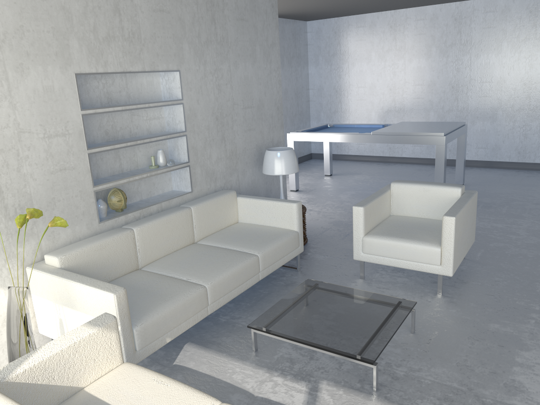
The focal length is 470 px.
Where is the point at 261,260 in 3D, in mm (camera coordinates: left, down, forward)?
(59, 420, 3368)

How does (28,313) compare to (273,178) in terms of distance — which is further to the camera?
(273,178)

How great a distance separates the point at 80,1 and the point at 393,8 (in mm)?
5656

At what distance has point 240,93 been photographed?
434 cm

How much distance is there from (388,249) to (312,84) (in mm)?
5761

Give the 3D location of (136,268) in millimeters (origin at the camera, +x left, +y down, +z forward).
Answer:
(910, 452, 3194)

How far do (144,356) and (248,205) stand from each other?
5.82 feet

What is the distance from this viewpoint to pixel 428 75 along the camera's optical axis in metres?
7.48

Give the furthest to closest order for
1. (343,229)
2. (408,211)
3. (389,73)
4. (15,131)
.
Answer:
(389,73), (343,229), (408,211), (15,131)

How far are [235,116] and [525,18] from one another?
488 cm

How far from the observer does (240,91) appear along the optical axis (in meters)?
4.34

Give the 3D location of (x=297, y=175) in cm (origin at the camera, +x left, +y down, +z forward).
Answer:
(-39, -37, 657)

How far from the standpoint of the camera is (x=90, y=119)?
129 inches

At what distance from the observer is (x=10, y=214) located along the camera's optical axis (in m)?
2.67

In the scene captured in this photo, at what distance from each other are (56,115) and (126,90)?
773mm

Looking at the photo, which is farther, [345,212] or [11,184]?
[345,212]

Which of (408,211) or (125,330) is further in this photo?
(408,211)

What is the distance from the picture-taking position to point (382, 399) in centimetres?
233

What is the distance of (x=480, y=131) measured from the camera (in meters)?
7.28

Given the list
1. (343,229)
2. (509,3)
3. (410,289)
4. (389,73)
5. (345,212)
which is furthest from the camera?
(389,73)

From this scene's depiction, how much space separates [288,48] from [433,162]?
3.10 metres

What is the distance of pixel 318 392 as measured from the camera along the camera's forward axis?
2411 millimetres

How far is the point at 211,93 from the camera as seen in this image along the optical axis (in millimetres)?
3995
